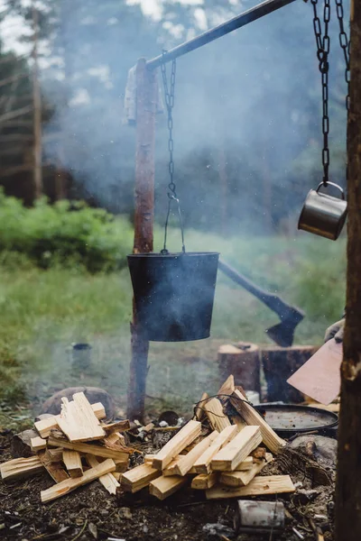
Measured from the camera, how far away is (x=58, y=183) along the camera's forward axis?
24094mm

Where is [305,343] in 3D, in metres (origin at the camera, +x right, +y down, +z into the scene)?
(1.98, 1.15, 8.08)

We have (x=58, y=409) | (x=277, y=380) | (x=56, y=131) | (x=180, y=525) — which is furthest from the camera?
(x=56, y=131)

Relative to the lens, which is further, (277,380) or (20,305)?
(20,305)

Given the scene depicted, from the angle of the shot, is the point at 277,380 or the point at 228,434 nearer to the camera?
the point at 228,434

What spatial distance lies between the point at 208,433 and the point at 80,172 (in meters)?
9.66

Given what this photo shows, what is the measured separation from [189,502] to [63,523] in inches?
29.9

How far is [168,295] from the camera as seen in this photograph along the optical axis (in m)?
3.86

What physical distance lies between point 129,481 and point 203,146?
28.4 ft

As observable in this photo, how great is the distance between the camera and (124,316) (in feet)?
31.6

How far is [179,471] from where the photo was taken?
9.87ft

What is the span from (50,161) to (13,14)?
5.84 meters

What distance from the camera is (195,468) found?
9.90 feet

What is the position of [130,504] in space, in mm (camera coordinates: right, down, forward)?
(-309, 1446, 3152)

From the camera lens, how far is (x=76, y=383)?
20.7ft

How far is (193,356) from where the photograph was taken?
7.95 meters

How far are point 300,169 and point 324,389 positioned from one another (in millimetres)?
9149

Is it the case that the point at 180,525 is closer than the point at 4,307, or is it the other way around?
the point at 180,525

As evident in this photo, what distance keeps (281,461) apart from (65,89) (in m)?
19.6

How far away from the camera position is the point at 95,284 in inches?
483

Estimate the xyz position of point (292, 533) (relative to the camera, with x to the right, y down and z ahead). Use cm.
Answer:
(63, 147, 286)

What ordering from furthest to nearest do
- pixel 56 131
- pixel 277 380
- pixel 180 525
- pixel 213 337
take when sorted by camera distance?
pixel 56 131
pixel 213 337
pixel 277 380
pixel 180 525

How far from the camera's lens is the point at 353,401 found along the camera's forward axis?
2467 millimetres
